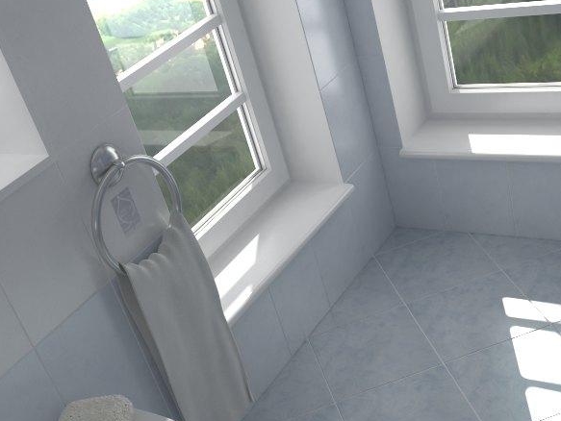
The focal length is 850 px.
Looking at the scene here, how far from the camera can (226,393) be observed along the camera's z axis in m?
2.27

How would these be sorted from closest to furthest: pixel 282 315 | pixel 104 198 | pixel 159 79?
pixel 104 198
pixel 159 79
pixel 282 315

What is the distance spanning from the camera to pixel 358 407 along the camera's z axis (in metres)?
2.38

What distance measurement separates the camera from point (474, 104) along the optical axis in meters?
2.94

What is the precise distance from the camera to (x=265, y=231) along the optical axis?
2.70 meters

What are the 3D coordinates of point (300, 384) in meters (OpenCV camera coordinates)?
(0.06, 0.52, 2.53)

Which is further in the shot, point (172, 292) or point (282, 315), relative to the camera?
point (282, 315)

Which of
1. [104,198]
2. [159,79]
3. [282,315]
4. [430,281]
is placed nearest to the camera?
[104,198]

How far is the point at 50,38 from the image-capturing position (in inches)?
71.9

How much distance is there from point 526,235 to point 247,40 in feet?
3.70

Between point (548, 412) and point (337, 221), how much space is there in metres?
0.95

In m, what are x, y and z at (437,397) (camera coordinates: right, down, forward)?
(0.43, 0.52, 2.33)

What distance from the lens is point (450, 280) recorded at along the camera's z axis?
9.13 ft

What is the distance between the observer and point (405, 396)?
7.76 feet

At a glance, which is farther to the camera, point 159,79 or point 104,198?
point 159,79

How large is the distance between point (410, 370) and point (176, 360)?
72 centimetres

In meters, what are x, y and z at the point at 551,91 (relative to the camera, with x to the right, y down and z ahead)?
(0.87, -0.38, 2.76)

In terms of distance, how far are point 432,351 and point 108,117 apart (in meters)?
1.18

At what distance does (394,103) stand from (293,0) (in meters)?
0.54

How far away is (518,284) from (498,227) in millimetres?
304

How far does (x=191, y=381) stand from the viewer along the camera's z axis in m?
2.17

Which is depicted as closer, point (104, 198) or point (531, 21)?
point (104, 198)

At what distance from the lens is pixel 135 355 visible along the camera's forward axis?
6.85 ft
